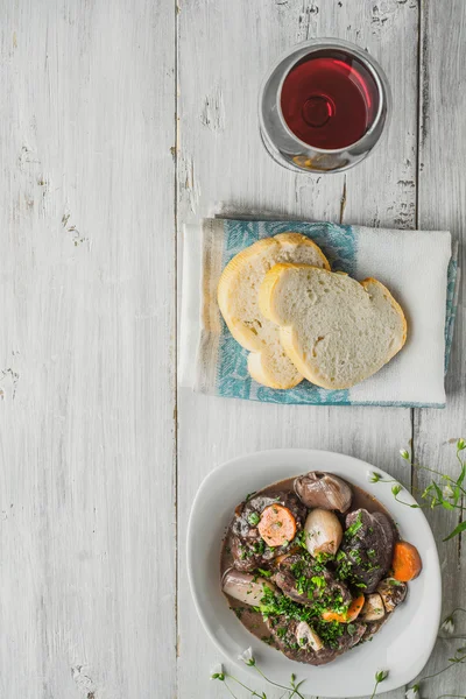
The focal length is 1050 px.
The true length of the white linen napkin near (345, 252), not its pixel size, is 21.3 cm.
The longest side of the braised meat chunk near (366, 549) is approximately 6.1 cm.
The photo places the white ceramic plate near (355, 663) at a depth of 82.8 cm.
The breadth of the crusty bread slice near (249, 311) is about 8.7 cm.
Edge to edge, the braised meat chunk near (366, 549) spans 4.0 cm.
